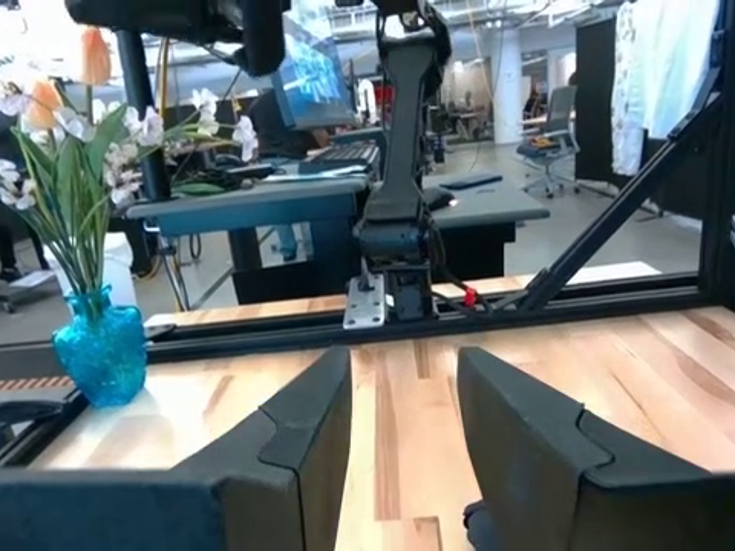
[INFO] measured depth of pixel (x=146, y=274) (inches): 136.0
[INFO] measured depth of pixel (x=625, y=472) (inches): 2.3
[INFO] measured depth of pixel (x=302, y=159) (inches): 44.0
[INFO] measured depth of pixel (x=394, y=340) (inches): 23.3
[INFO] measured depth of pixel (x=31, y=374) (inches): 102.6
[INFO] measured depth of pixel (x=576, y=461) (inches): 2.4
